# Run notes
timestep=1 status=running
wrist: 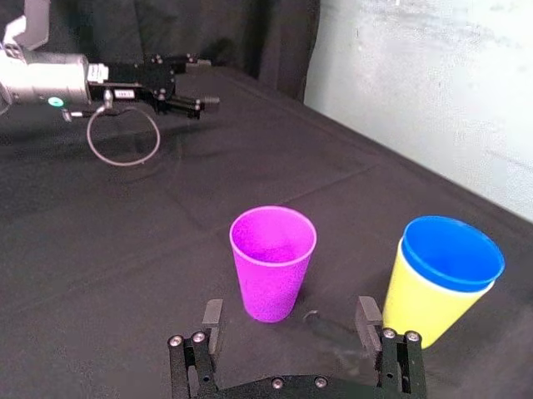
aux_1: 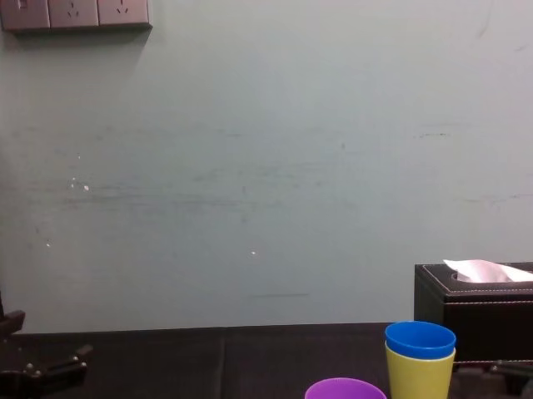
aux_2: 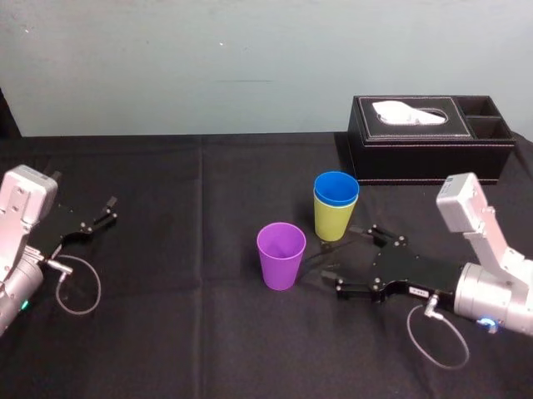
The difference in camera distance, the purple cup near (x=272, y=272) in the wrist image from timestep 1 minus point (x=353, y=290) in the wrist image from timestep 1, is -84 mm.
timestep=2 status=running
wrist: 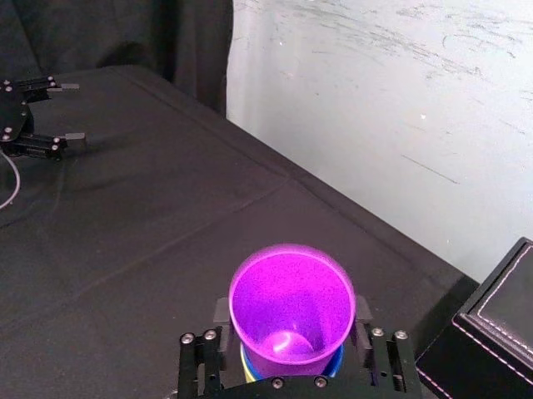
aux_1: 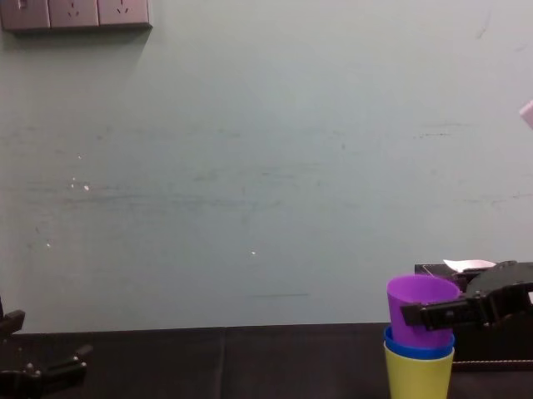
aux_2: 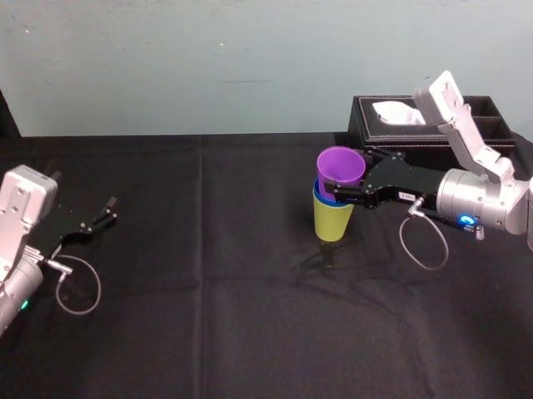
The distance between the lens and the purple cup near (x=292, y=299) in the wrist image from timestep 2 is 192 mm.
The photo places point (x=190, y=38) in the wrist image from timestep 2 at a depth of 806 mm.
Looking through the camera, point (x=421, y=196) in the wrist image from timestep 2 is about 657 mm away.
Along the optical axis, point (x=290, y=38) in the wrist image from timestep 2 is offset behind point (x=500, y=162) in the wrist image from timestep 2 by 242 mm.
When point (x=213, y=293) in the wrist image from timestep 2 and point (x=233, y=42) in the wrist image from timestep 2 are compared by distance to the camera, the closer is point (x=213, y=293) in the wrist image from timestep 2.
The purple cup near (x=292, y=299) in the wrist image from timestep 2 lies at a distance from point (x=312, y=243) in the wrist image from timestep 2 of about 204 mm.
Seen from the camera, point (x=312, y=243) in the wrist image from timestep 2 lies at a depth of 393 mm.
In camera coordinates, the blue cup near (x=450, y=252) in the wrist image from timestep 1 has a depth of 250 mm.
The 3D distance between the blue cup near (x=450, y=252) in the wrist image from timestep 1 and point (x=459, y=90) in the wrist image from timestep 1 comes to 554 mm.
